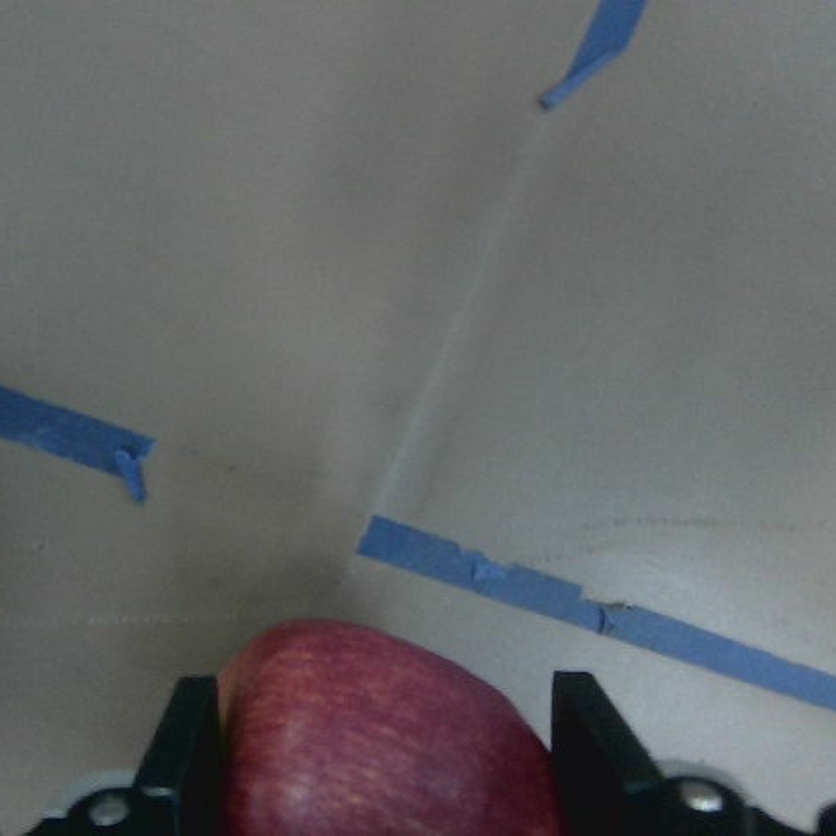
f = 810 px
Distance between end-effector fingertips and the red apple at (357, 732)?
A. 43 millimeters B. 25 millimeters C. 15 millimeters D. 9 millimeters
B

